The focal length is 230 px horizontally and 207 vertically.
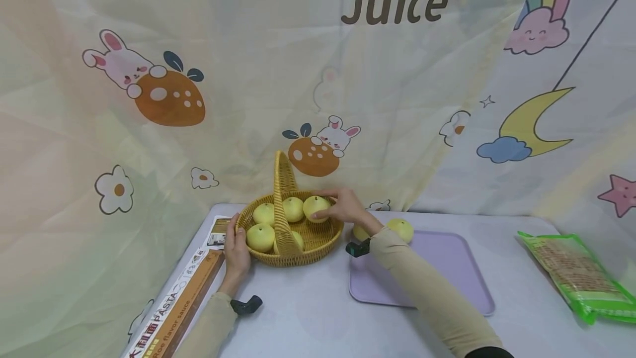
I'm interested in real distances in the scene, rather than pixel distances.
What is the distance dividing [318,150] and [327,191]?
11.1 centimetres

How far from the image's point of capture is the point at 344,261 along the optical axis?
574 mm

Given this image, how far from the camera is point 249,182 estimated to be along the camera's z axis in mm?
666

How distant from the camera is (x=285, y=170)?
0.632 metres

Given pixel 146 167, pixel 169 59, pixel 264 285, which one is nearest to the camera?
pixel 169 59

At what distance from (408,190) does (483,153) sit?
7.94 inches

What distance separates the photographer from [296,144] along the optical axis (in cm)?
56.7

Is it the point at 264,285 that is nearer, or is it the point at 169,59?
the point at 169,59

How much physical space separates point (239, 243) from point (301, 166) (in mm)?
255

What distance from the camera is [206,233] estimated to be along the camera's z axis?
0.637 m

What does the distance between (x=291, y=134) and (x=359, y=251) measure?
0.325 m

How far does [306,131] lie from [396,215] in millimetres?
387

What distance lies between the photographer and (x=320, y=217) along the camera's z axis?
556 mm

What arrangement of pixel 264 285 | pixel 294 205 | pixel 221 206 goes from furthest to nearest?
pixel 221 206 → pixel 294 205 → pixel 264 285

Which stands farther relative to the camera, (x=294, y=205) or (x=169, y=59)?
(x=294, y=205)

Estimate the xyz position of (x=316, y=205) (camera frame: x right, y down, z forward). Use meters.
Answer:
(0.001, 0.074, 0.568)

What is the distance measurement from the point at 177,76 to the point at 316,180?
1.307 feet

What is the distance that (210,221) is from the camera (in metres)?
0.667

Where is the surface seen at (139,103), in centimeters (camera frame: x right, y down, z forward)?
(-34.6, -16.3, 45.5)

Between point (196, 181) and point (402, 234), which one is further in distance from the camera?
point (196, 181)

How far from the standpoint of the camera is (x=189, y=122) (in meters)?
0.515

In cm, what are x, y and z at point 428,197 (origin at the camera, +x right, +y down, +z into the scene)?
(31.9, 6.0, 66.4)

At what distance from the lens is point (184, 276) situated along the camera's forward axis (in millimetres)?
521
